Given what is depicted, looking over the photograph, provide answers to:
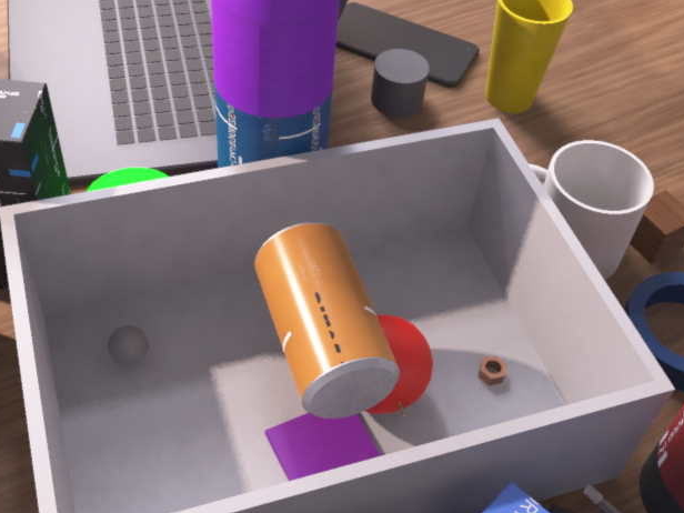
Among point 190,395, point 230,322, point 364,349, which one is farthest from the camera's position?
point 230,322

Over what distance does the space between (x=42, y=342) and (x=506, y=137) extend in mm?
377

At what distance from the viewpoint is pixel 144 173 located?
771 mm

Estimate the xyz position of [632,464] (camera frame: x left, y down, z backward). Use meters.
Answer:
(-0.212, 0.152, -0.665)

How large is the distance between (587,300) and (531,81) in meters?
0.320

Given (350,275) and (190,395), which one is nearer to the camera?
(350,275)

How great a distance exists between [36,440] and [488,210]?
405 mm

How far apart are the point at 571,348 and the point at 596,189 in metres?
0.187

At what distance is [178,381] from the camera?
679 millimetres

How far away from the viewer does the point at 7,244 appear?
60.1 cm

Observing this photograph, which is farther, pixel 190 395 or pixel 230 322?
pixel 230 322

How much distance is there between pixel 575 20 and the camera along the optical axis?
102.3 cm

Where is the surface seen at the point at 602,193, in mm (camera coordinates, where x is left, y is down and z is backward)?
(-227, -55, -792)

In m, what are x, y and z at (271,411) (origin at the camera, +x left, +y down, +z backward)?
(0.052, 0.114, -0.668)

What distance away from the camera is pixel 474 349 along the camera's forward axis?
0.717 metres

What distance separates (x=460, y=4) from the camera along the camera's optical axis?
1.026 metres

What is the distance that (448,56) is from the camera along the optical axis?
37.42 inches

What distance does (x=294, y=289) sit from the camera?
0.593 meters

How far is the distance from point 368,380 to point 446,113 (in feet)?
1.338

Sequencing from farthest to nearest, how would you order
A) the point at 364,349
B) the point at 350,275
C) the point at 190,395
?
1. the point at 190,395
2. the point at 350,275
3. the point at 364,349

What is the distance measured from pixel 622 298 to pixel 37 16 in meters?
0.643

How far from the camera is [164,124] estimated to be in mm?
844
